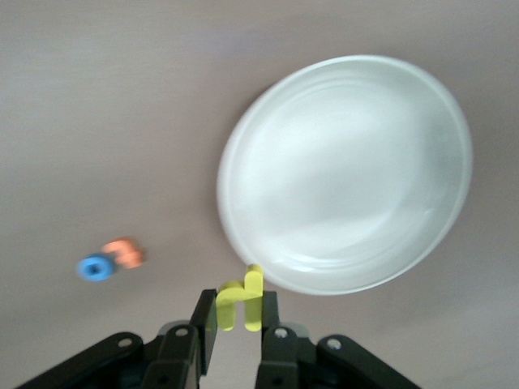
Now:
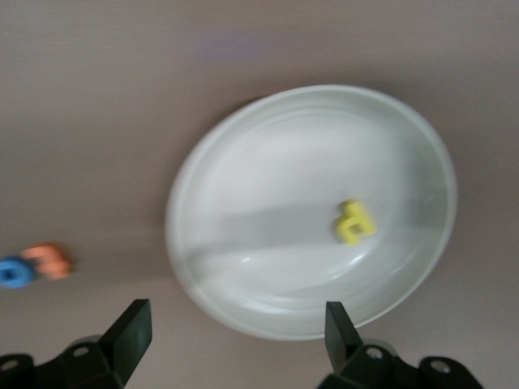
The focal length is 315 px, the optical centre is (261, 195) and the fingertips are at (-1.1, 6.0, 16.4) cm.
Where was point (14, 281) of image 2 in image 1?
[99, 274]
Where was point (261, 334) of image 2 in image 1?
[310, 291]
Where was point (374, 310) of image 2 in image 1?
[401, 265]
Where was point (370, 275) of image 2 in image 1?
[395, 234]
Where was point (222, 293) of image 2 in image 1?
[273, 260]
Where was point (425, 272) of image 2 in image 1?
[444, 228]
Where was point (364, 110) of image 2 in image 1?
[371, 76]
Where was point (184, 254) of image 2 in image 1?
[238, 231]
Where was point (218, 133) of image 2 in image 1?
[248, 120]
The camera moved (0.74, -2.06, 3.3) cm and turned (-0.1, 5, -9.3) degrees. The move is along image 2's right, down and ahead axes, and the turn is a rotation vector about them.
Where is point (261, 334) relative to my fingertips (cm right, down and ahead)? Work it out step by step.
In image 1: (310, 291)
Lens distortion: small
With the camera's turn undone = (310, 291) rotated by (0.1, -5, 9.3) degrees = (266, 294)
Disparity in y = 294 − 334 = -40 px
Pixels from centre = 294 − 195 = 99 px
Depth = (focal length × move down − pixels from centre × move ahead) ÷ disparity = (315 × (-2.06) − 99 × 3.3) ÷ (-40) = (-648.9 − 326.7) ÷ (-40) = -975.6 ÷ (-40) = 24.4 cm
Right of the camera = (x − centre x) × depth ÷ focal length = (261 − 261) × 24.4 ÷ 315 = 0.0 cm
Down from the camera = (y − centre y) × depth ÷ focal length = (334 − 195) × 24.4 ÷ 315 = 10.8 cm
From the fingertips = (right, down, depth) − fingertips = (0.0, 10.8, 24.4) − (-1.1, 6.0, 16.4) = (1.1, 4.8, 8.0) cm
Between the fingers? no
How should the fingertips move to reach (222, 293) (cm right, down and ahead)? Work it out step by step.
In image 1: (273, 260)
Lens distortion: small
With the camera's turn undone = (273, 260) rotated by (0.1, -5, 9.3) degrees = (235, 258)
Disparity in y = 258 − 293 = -35 px
Pixels from centre = 258 − 195 = 63 px
Depth = (focal length × move down − pixels from centre × move ahead) ÷ disparity = (315 × (-2.06) − 63 × 3.3) ÷ (-35) = (-648.9 − 207.9) ÷ (-35) = -856.8 ÷ (-35) = 24.5 cm
Right of the camera = (x − centre x) × depth ÷ focal length = (222 − 261) × 24.5 ÷ 315 = -3.0 cm
Down from the camera = (y − centre y) × depth ÷ focal length = (293 − 195) × 24.5 ÷ 315 = 7.6 cm
From the fingertips = (right, down, depth) − fingertips = (-3.0, 7.6, 24.5) − (-1.1, 6.0, 16.4) = (-1.9, 1.6, 8.1) cm
Between the fingers? no
